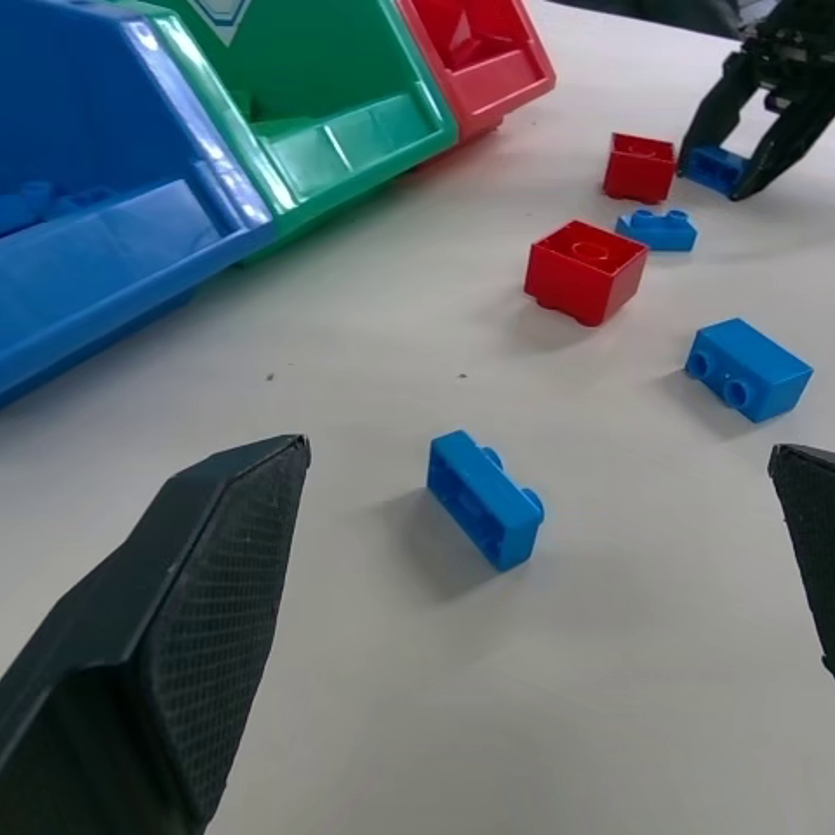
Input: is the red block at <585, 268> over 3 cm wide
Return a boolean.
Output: true
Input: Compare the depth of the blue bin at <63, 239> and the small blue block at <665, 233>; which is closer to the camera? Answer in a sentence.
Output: Looking at the blue bin at <63, 239> and the small blue block at <665, 233>, the camera sits closer to the blue bin.
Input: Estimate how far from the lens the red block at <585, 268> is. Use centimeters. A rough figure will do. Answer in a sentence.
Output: Seen from the camera, the red block at <585, 268> lies at a depth of 23 cm.
